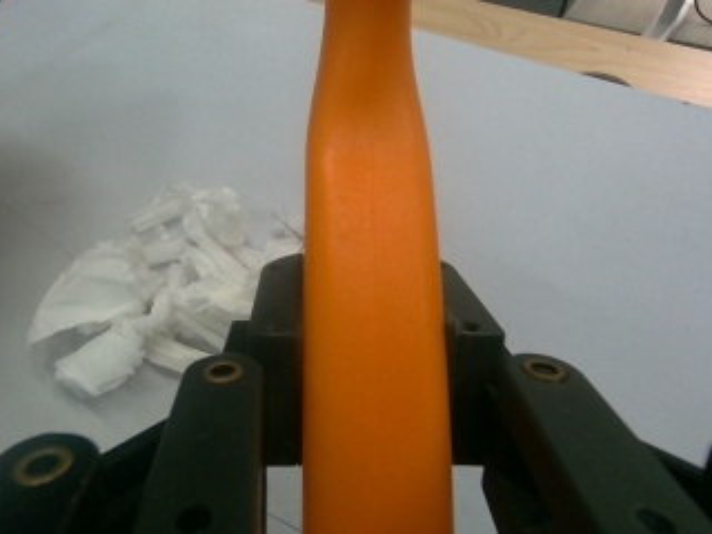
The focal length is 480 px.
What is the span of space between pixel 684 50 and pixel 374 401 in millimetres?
433

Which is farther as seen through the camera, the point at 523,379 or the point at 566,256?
the point at 566,256

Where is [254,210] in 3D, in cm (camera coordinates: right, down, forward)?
(-6.0, -3.3, 27.9)

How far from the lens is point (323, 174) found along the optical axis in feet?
0.291

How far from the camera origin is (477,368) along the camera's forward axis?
0.081m

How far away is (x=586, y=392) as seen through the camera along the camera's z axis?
2.78 inches

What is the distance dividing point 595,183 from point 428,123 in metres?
0.105

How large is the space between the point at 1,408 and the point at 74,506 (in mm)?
215

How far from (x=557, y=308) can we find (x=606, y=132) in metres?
0.135

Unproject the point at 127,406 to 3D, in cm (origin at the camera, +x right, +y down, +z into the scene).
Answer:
(-10.4, 6.4, 21.1)

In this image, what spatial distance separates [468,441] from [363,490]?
2.2 centimetres

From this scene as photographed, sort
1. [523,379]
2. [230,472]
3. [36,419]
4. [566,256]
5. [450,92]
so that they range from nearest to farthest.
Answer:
[230,472] < [523,379] < [36,419] < [566,256] < [450,92]

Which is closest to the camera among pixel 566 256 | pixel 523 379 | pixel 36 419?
pixel 523 379

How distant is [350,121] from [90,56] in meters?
0.394

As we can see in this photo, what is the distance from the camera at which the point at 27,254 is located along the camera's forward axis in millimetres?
265

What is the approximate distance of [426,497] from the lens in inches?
2.80

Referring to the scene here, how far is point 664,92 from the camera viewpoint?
1.173ft

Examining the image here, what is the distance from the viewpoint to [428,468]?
0.072 metres

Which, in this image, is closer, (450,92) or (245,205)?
(245,205)

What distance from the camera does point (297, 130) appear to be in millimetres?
320

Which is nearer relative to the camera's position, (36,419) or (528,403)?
(528,403)

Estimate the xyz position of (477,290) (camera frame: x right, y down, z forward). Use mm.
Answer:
(58, 11, 242)

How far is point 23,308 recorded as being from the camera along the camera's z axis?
0.243 m
